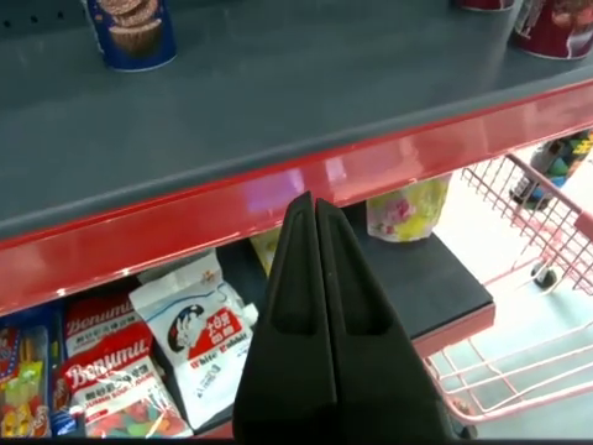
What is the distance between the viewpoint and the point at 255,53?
368 millimetres

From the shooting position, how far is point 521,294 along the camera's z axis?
122.4 centimetres

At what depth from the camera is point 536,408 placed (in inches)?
41.71

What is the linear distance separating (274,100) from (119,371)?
0.44 m

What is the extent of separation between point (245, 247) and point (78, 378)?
332 millimetres

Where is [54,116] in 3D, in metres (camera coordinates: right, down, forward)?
(-0.180, -0.079, 0.298)

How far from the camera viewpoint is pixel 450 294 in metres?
0.68

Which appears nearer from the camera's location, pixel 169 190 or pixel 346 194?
pixel 169 190

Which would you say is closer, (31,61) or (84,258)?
(84,258)

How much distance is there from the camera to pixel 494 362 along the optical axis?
1.08m

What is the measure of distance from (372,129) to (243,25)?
228mm

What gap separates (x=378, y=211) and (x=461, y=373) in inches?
22.75

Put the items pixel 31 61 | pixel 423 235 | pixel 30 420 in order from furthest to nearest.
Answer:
1. pixel 423 235
2. pixel 30 420
3. pixel 31 61

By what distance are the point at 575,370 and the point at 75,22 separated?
4.204 ft

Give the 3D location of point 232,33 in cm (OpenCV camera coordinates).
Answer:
(-6.3, -18.7, 40.5)

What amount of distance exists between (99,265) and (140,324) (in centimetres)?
39.3

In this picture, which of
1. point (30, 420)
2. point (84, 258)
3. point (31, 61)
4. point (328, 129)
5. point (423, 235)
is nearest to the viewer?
point (84, 258)

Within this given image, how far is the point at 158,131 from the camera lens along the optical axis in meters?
0.28

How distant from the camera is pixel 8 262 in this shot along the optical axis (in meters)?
0.22

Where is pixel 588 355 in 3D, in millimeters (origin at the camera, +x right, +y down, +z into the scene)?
(783, 357, 1104)

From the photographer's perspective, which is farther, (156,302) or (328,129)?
(156,302)

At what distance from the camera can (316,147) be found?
0.876 feet

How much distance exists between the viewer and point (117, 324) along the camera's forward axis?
2.006ft
